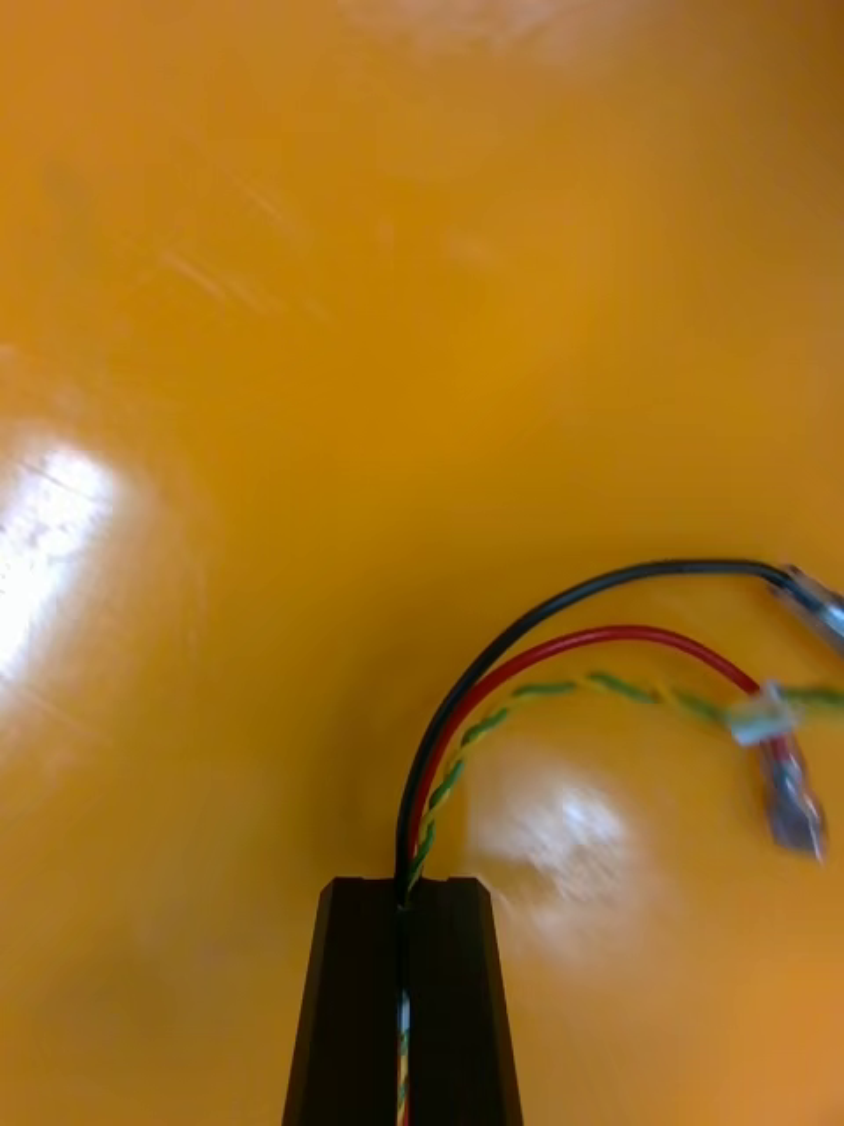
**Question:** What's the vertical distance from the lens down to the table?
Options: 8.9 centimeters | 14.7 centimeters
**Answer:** 8.9 centimeters

